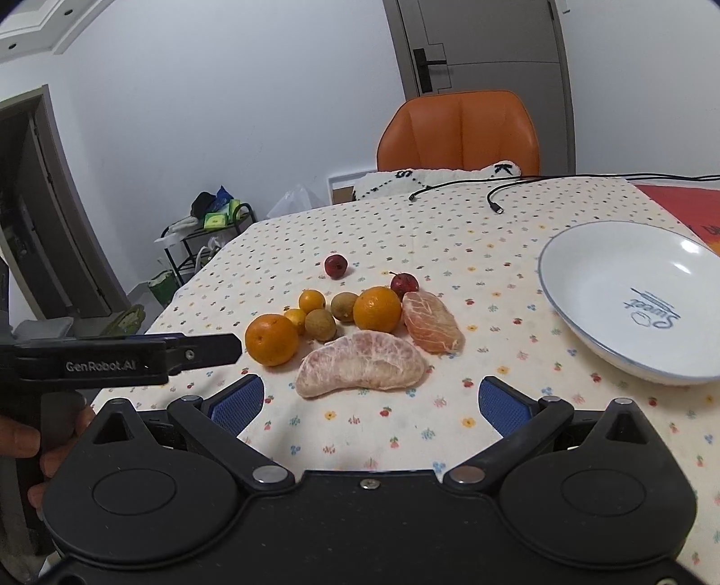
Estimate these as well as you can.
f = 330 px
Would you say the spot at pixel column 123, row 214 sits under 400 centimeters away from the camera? Yep
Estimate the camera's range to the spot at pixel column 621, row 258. I'd estimate 25.2 centimeters.
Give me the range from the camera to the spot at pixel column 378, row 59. Close to 137.3 centimeters.
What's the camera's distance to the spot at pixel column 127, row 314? That's 221.1 centimeters.
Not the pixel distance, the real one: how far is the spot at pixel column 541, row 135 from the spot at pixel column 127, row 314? Just about 312.8 centimeters.
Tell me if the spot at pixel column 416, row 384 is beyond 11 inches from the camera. Nope
